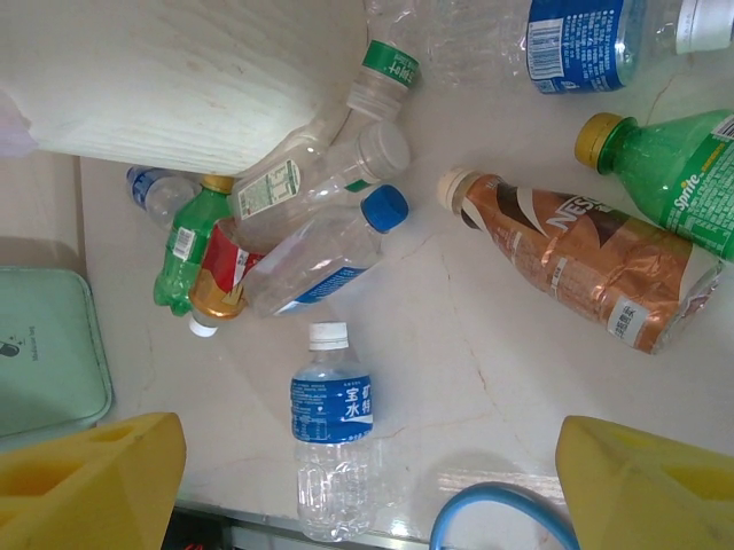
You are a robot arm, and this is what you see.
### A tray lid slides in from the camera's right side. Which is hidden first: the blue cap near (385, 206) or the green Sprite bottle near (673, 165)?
the green Sprite bottle

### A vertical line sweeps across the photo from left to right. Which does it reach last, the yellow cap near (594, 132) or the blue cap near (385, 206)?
the yellow cap

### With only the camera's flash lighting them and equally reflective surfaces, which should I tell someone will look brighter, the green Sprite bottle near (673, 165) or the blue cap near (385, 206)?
the green Sprite bottle

